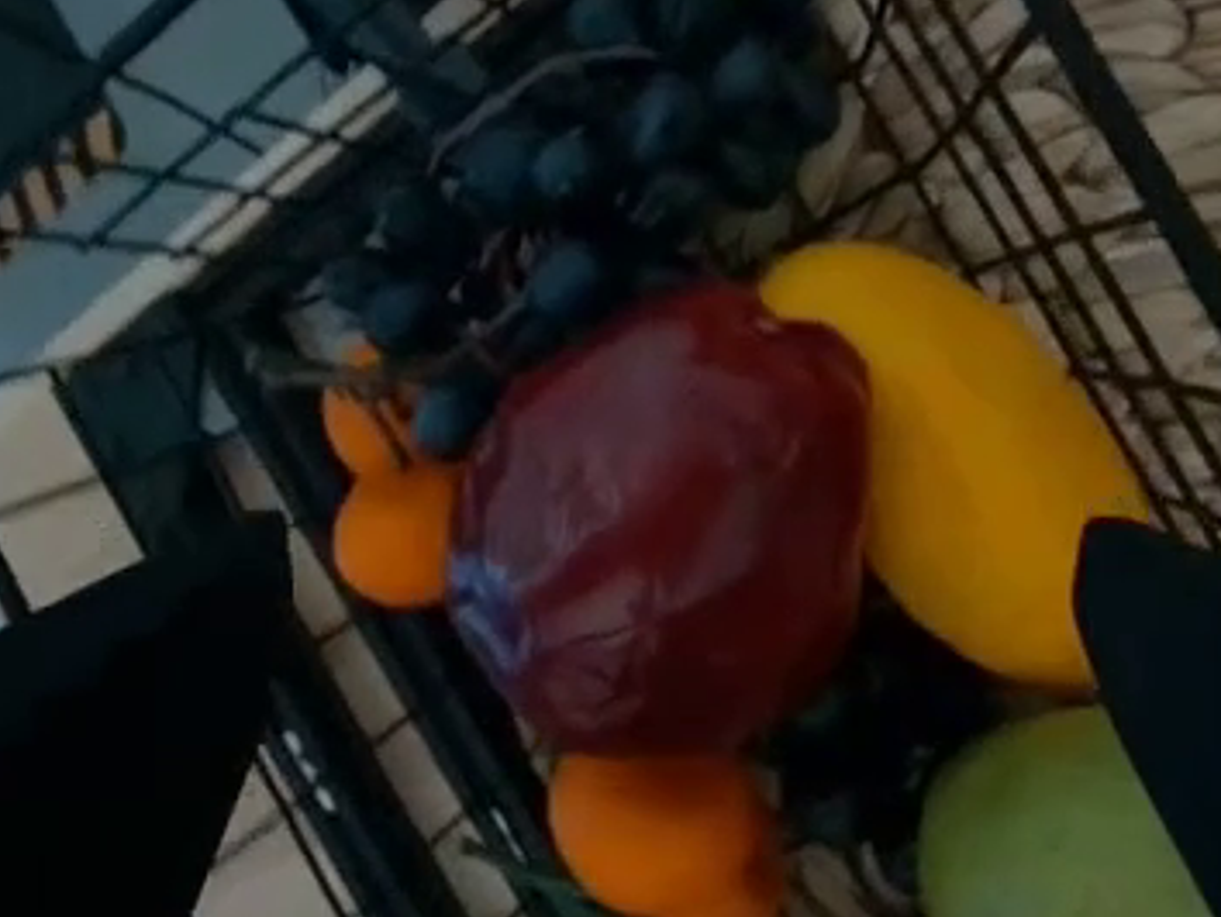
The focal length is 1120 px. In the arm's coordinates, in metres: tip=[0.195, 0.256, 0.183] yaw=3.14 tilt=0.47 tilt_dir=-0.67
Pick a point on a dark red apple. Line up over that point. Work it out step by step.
Dark red apple: at (660, 518)
Spot straight below the gripper: (850, 465)
Gap right in the image ≈ -0.028 m
Gap up in the image ≈ -0.008 m
Image right, in the arm's axes = (cos(yaw), sin(yaw)) = (cos(3.14), sin(3.14)) = (-1.000, 0.002)
Image up, in the arm's axes = (-sin(yaw), cos(yaw)) = (-0.002, -1.000)
Move = gap right × image right + gap up × image up = -0.028 × (-1.000, 0.002) + (-0.008) × (-0.002, -1.000) = (0.028, 0.008) m
Target = tip + move = (0.195, 0.256) + (0.028, 0.008) = (0.223, 0.264) m
Length of the move = √(0.028² + 0.008²) = 0.029 m
Already lined up (within 0.02 m)? 0.029 ≥ 0.02, so no
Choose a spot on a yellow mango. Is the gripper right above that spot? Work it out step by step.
Yellow mango: at (977, 442)
Spot straight below the gripper: (850, 465)
Gap right in the image ≈ 0.017 m
Gap up in the image ≈ -0.001 m
Image right, in the arm's axes = (cos(yaw), sin(yaw)) = (cos(3.14), sin(3.14)) = (-1.000, 0.002)
Image up, in the arm's axes = (-sin(yaw), cos(yaw)) = (-0.002, -1.000)
Move = gap right × image right + gap up × image up = 0.017 × (-1.000, 0.002) + (-0.001) × (-0.002, -1.000) = (-0.017, 0.001) m
Target = tip + move = (0.195, 0.256) + (-0.017, 0.001) = (0.178, 0.257) m
Length of the move = √((-0.017)² + 0.001²) = 0.017 m
Lined up (within 0.02 m)? 0.017 < 0.02, so yes
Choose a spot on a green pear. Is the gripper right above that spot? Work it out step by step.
Green pear: at (1088, 863)
Spot straight below the gripper: (850, 465)
Gap right in the image ≈ 0.038 m
Gap up in the image ≈ -0.065 m
Image right, in the arm's axes = (cos(yaw), sin(yaw)) = (cos(3.14), sin(3.14)) = (-1.000, 0.002)
Image up, in the arm's axes = (-sin(yaw), cos(yaw)) = (-0.002, -1.000)
Move = gap right × image right + gap up × image up = 0.038 × (-1.000, 0.002) + (-0.065) × (-0.002, -1.000) = (-0.038, 0.065) m
Target = tip + move = (0.195, 0.256) + (-0.038, 0.065) = (0.157, 0.321) m
Length of the move = √((-0.038)² + 0.065²) = 0.075 m
Lined up (within 0.02 m)? 0.075 ≥ 0.02, so no
